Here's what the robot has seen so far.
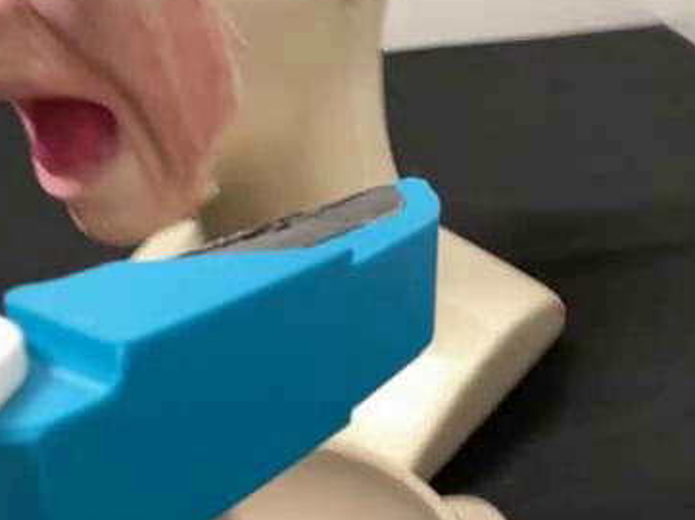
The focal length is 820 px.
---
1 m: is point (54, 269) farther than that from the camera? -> no
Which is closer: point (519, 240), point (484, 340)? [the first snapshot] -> point (484, 340)
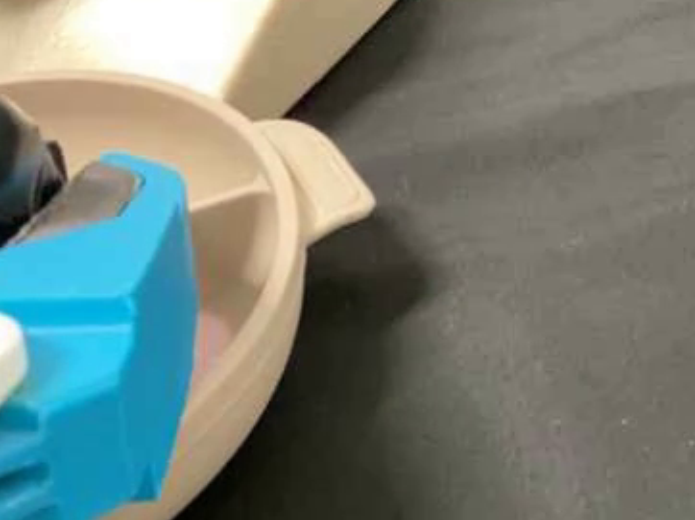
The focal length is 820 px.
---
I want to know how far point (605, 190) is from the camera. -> roughly 0.256 m
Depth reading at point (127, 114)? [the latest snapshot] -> roughly 0.258 m
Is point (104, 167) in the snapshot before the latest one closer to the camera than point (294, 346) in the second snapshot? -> no
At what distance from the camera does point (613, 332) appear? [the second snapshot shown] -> roughly 0.214 m
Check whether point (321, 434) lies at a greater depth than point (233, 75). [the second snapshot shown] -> no
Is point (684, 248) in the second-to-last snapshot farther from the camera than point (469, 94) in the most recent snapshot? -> yes
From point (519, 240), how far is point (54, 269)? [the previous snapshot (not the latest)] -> roughly 0.305 m
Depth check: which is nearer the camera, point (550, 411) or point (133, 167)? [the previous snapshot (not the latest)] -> point (133, 167)
